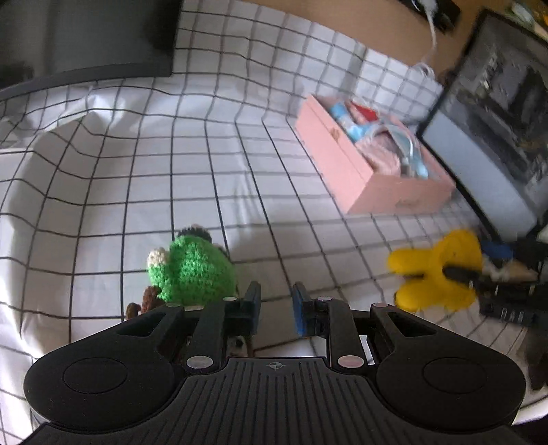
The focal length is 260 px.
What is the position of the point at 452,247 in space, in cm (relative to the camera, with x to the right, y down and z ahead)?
(18.9, 2.1, 22.1)

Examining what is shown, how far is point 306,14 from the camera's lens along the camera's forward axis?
0.313m

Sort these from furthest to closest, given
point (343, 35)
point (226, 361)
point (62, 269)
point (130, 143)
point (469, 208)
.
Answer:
point (469, 208) > point (343, 35) > point (130, 143) > point (62, 269) > point (226, 361)

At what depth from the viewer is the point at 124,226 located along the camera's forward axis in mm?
210

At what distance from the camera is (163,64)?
0.221 meters

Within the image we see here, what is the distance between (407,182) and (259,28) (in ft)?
1.058

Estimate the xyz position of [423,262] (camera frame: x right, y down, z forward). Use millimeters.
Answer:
(166, 39, 247)

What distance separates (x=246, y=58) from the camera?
32.7cm

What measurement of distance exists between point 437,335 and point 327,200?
259mm

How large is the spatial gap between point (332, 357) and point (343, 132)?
0.933 feet

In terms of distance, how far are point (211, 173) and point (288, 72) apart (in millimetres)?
236

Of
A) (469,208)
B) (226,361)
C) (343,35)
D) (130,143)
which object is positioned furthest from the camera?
(469,208)

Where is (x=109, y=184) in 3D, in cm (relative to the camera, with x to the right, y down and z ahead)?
(-17.5, -4.6, 23.1)

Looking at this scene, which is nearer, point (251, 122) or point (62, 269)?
point (62, 269)

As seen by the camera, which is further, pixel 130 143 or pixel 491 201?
pixel 491 201

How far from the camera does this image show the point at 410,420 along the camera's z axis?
0.117 feet

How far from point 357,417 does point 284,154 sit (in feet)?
1.099

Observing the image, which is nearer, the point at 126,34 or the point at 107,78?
the point at 126,34

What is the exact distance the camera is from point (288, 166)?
330 mm

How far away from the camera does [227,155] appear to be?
12.16 inches

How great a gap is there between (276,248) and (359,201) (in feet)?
0.383

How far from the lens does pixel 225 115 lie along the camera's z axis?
1.133ft

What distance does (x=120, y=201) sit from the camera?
0.732 ft
